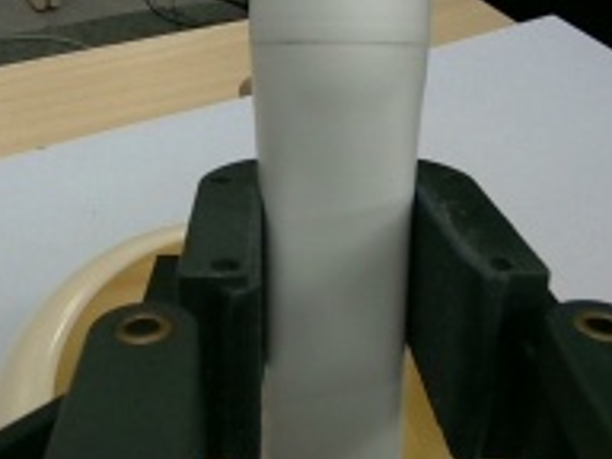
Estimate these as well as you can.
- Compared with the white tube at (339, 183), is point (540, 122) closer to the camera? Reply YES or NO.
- NO
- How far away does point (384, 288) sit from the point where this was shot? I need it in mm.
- approximately 91 mm
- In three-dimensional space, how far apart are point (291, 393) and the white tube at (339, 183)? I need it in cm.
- approximately 2.9 cm
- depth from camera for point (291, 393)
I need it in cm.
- approximately 9.4 cm
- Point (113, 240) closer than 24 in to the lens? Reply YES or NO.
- YES
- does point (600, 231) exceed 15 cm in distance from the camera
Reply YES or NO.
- YES
